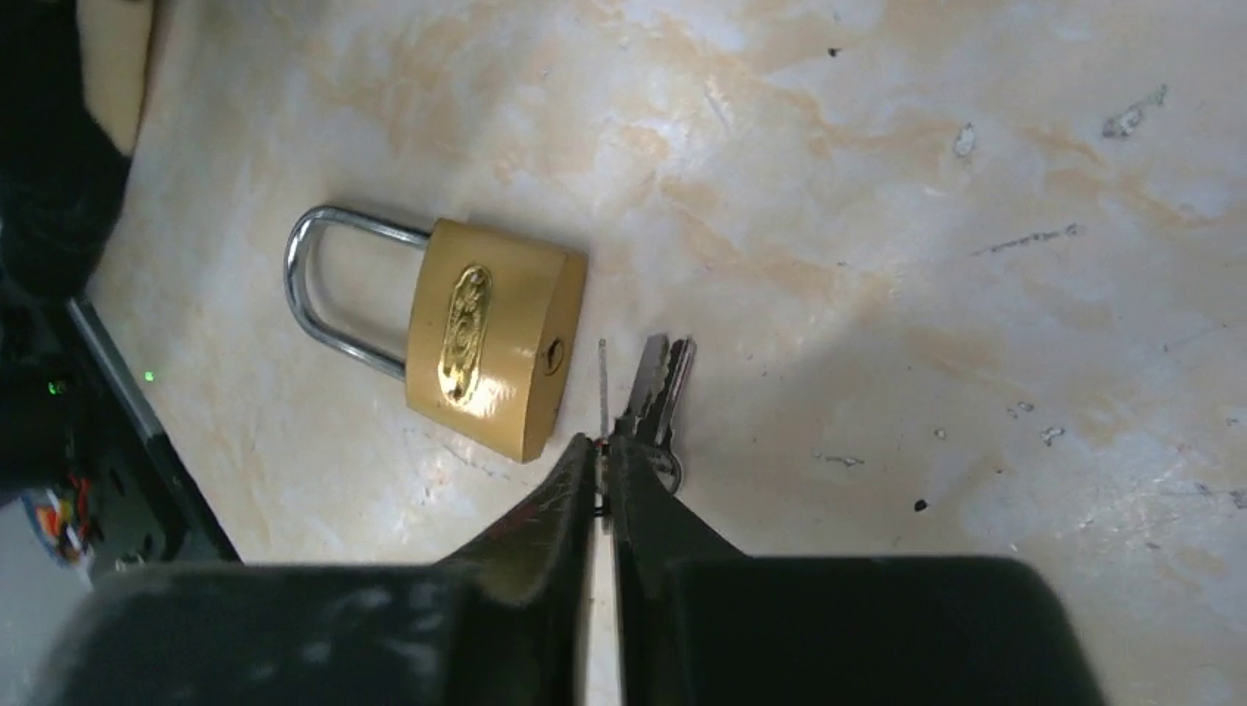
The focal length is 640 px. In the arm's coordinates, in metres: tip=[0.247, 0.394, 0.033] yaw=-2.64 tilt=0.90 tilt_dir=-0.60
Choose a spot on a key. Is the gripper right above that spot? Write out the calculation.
Key: pixel (663, 366)
Going straight down, the gripper lands at: (641, 432)
Error right in the picture: about 0.007 m
Error up in the picture: about 0.018 m
Picture right, in the arm's axes = (cos(yaw), sin(yaw)) = (cos(-2.64), sin(-2.64)) = (-0.877, -0.481)
Picture up, in the arm's axes = (-sin(yaw), cos(yaw)) = (0.481, -0.877)
Move = error right * picture right + error up * picture up = 0.007 * (-0.877, -0.481) + 0.018 * (0.481, -0.877) = (0.003, -0.019) m
Goal = tip + move = (0.247, 0.394) + (0.003, -0.019) = (0.250, 0.375) m
Distance to move = sqrt(0.003^2 + (-0.019)^2) = 0.019 m
Lined up (within 0.02 m)? 0.019 < 0.02, so yes
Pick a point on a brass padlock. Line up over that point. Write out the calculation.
Brass padlock: pixel (500, 286)
Going straight down, the gripper lands at: (641, 432)
Error right in the picture: about -0.032 m
Error up in the picture: about 0.037 m
Picture right, in the arm's axes = (cos(yaw), sin(yaw)) = (cos(-2.64), sin(-2.64)) = (-0.877, -0.481)
Picture up, in the arm's axes = (-sin(yaw), cos(yaw)) = (0.481, -0.877)
Move = error right * picture right + error up * picture up = -0.032 * (-0.877, -0.481) + 0.037 * (0.481, -0.877) = (0.046, -0.017) m
Goal = tip + move = (0.247, 0.394) + (0.046, -0.017) = (0.293, 0.377) m
Distance to move = sqrt(0.046^2 + (-0.017)^2) = 0.049 m
Lined up to begin with (within 0.02 m)? 0.049 >= 0.02, so no
